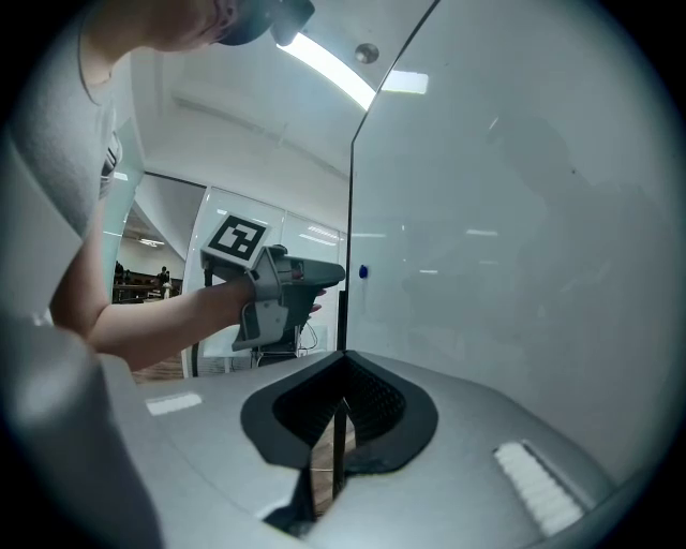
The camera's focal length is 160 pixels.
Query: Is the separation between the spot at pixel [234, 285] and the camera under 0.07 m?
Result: no
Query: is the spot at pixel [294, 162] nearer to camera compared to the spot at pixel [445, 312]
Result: no
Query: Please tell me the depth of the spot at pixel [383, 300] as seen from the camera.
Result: 0.273 m
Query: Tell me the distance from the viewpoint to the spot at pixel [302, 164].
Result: 2.362 m
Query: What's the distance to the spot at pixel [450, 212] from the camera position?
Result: 0.152 m
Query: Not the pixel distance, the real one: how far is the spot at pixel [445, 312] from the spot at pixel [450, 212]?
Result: 0.108 m
